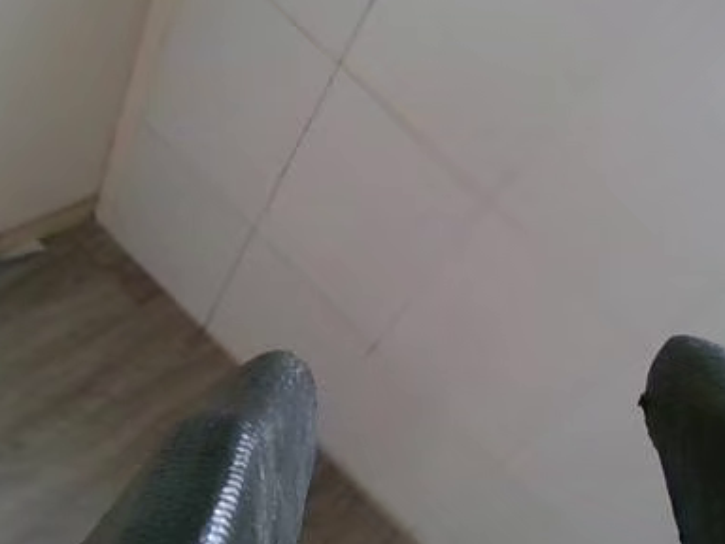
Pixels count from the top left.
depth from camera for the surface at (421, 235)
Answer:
The depth is 32 inches.
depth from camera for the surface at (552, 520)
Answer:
The depth is 34 inches.
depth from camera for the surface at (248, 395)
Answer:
The depth is 3 inches.
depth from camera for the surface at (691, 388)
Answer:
The depth is 3 inches.
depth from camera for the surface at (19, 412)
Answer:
The depth is 36 inches.
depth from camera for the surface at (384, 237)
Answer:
The depth is 33 inches.
